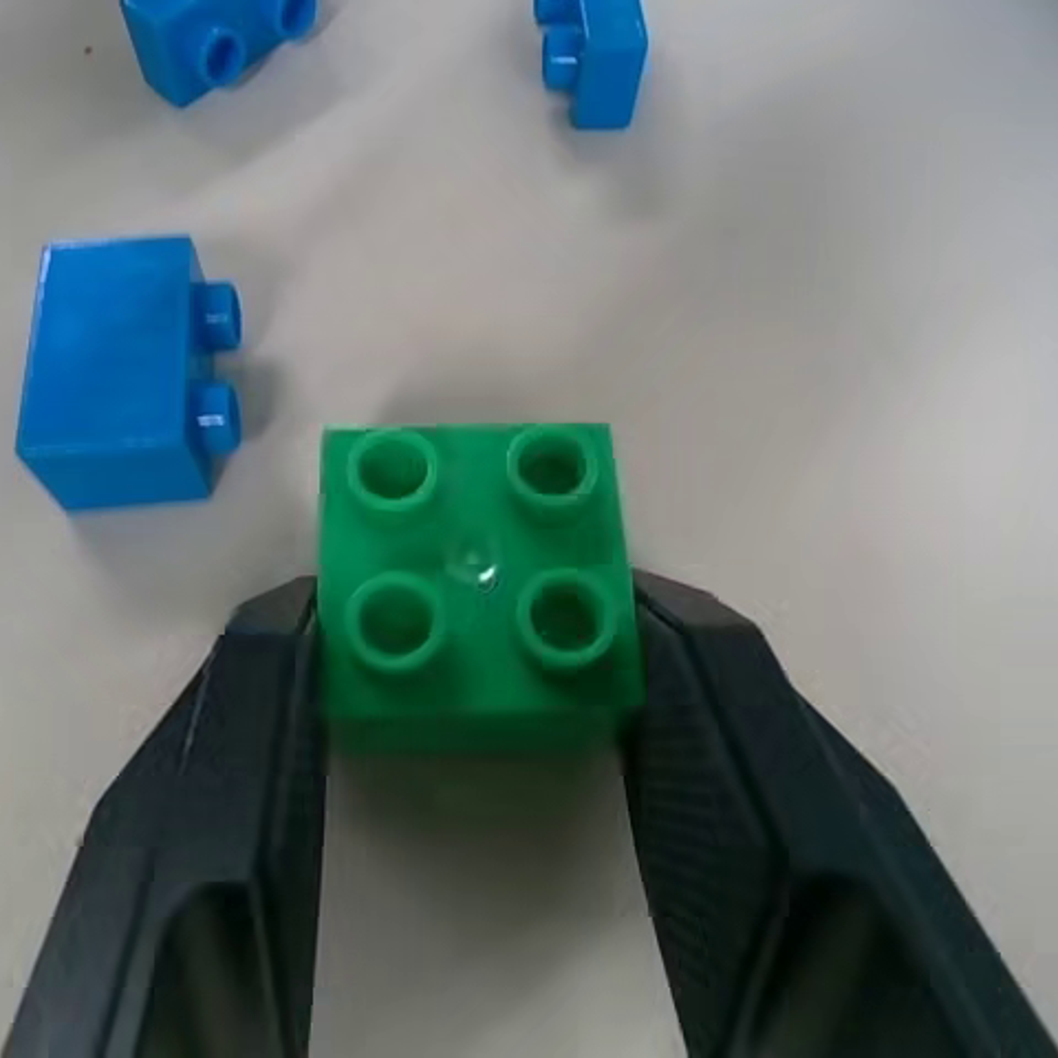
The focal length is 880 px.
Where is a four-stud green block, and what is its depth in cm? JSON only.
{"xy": [474, 571], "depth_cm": 8.3}
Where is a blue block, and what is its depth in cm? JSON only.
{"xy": [131, 373], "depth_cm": 10.2}
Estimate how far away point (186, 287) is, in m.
0.107
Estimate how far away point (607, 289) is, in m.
0.127
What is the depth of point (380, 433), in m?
0.088
